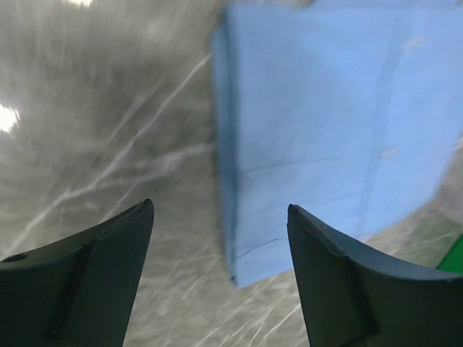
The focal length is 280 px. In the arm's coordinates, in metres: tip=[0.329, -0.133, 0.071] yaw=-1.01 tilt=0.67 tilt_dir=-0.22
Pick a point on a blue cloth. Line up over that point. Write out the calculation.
Blue cloth: at (340, 97)
Spot straight below the gripper: (182, 171)
Offset right in the picture ≈ 0.104 m
Offset up in the picture ≈ 0.048 m
Picture right, in the arm's axes = (cos(yaw), sin(yaw)) = (cos(-1.01), sin(-1.01)) = (0.532, -0.847)
Picture up, in the arm's axes = (-sin(yaw), cos(yaw)) = (0.847, 0.532)
Move = offset right * picture right + offset up * picture up = 0.104 * (0.532, -0.847) + 0.048 * (0.847, 0.532) = (0.096, -0.063) m
New position = tip + move = (0.329, -0.133) + (0.096, -0.063) = (0.425, -0.196) m
Length of the move = sqrt(0.096^2 + (-0.063)^2) = 0.115 m
Already lined up (within 0.02 m)? 0.115 >= 0.02, so no
